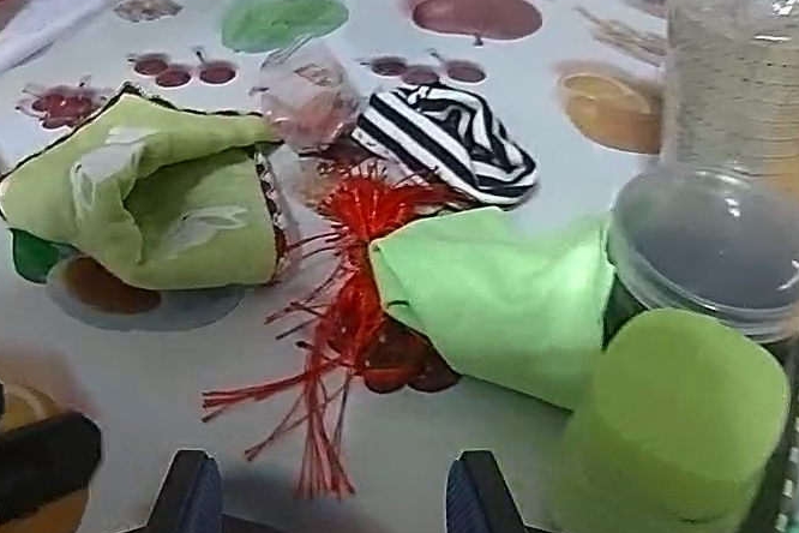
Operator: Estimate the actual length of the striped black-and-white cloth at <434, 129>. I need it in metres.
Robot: Somewhere around 0.075 metres.
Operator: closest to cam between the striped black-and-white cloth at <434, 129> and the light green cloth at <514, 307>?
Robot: It looks like the light green cloth is nearer.
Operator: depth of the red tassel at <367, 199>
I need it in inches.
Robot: Roughly 11.4 inches.
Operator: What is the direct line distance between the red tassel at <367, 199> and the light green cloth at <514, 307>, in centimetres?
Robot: 9.5 centimetres
